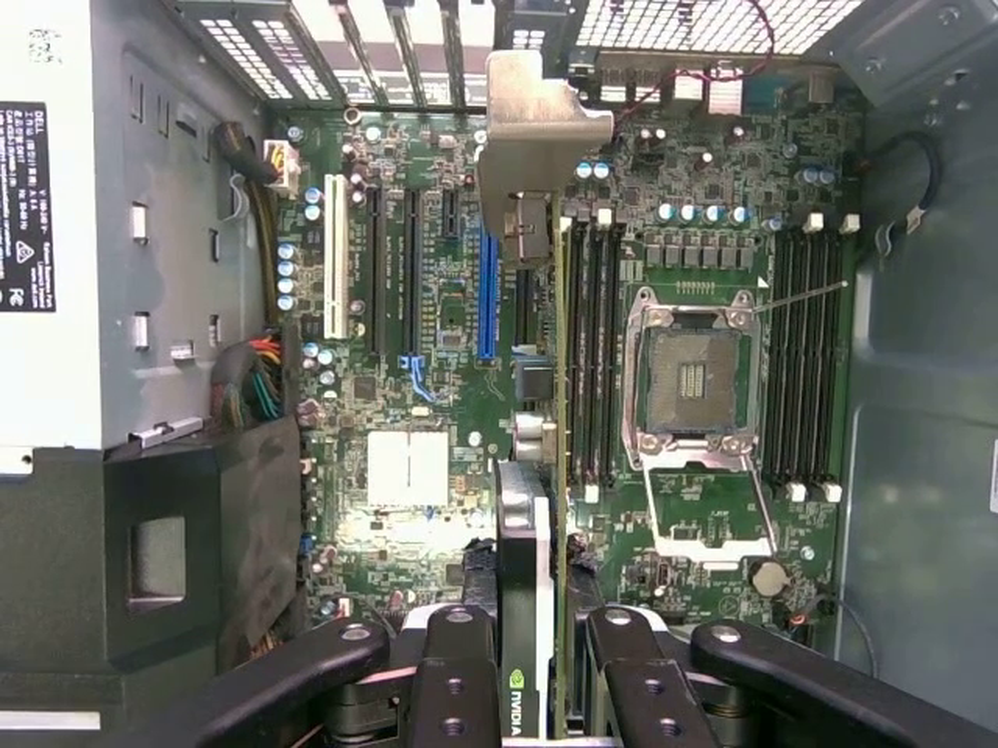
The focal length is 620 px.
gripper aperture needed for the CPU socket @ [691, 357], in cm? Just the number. 7.8
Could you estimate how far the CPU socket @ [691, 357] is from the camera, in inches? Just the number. 13.5
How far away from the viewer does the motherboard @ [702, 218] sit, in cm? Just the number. 33.8
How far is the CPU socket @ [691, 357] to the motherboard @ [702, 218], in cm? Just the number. 7.7
